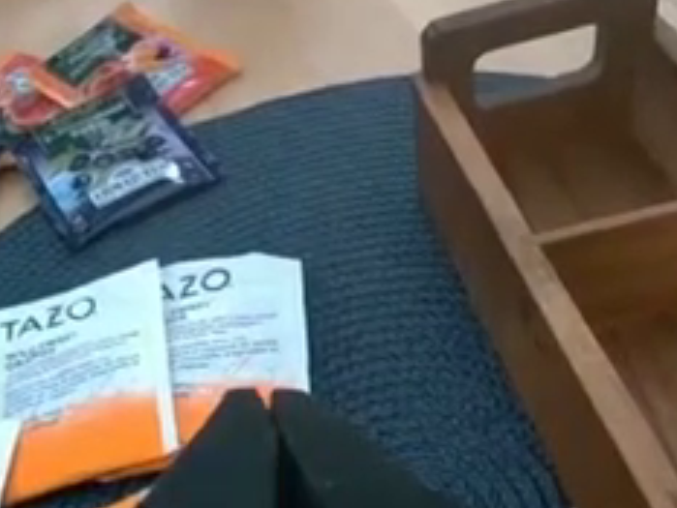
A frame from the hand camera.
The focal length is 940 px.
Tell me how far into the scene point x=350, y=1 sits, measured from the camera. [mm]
441
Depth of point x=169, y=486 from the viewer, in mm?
78
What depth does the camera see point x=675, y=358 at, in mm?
267
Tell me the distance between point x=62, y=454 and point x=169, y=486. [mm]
202
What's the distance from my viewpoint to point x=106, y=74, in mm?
414
